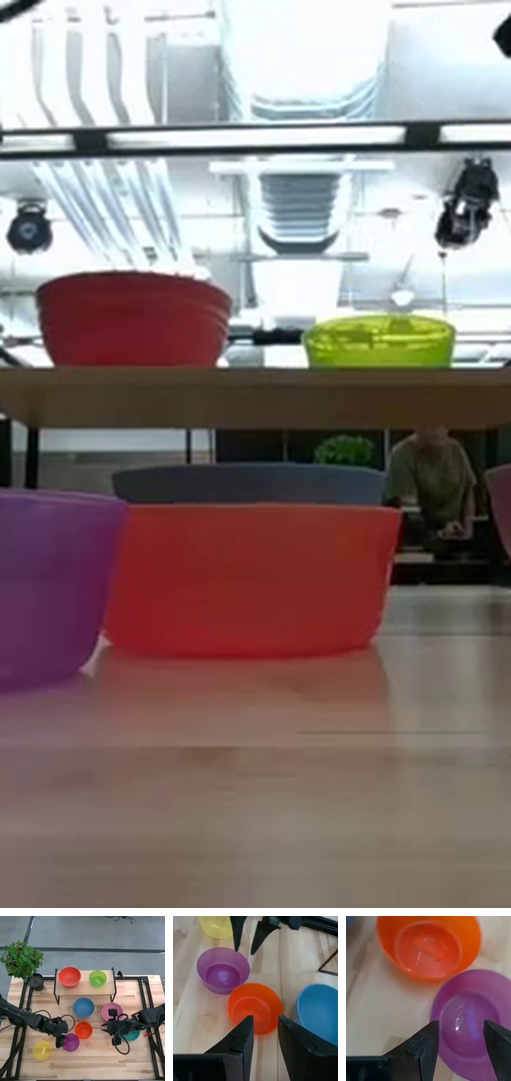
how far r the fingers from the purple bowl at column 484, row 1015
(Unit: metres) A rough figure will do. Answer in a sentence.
The gap between the jaw tips and the purple bowl at column 484, row 1015 is about 0.09 m.
